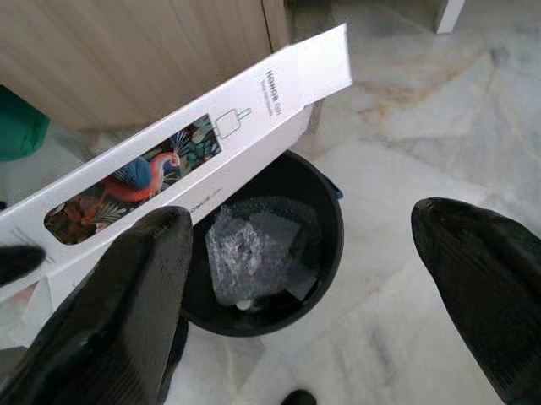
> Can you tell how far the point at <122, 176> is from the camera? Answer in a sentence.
The estimated depth of the point at <122, 176> from the camera is 21.8 cm.
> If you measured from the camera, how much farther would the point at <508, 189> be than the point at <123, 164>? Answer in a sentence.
From the viewpoint, the point at <508, 189> is farther than the point at <123, 164> by approximately 50.9 cm.
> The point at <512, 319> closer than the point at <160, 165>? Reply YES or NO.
YES
